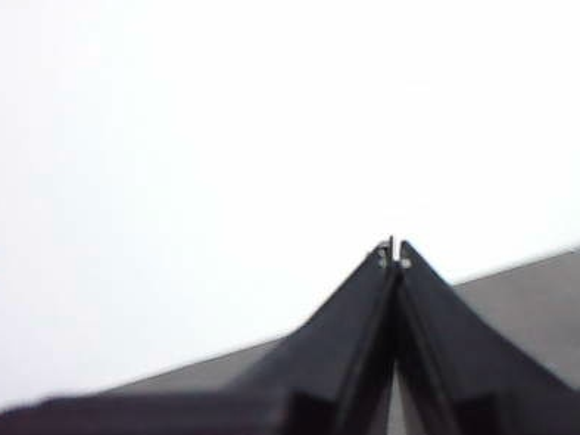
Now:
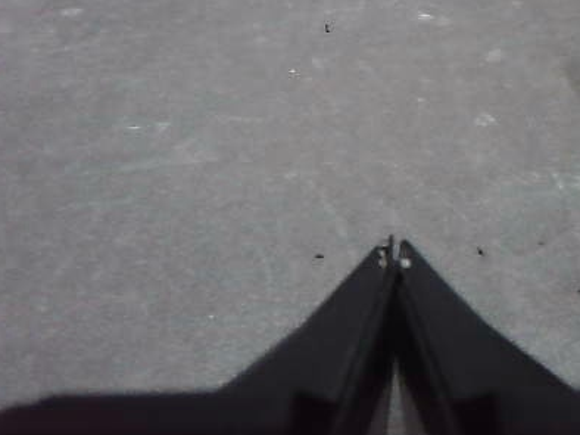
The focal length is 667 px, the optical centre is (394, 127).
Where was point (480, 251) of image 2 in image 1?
out of view
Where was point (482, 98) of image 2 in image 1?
out of view
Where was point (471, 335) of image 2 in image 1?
on the gripper
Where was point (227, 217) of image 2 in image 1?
out of view
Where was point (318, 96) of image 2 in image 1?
out of view
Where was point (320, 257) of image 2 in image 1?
out of view
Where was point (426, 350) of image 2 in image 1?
on the gripper
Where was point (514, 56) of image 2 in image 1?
out of view
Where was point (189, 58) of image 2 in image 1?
out of view
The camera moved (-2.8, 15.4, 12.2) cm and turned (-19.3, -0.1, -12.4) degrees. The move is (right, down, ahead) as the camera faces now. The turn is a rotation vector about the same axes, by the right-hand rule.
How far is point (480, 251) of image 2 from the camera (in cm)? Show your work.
Same point in image 1: out of view, so can't triangulate
Depth ≈ 29.9 cm
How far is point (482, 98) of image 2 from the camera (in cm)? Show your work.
Same point in image 1: out of view, so can't triangulate
Depth ≈ 41.1 cm
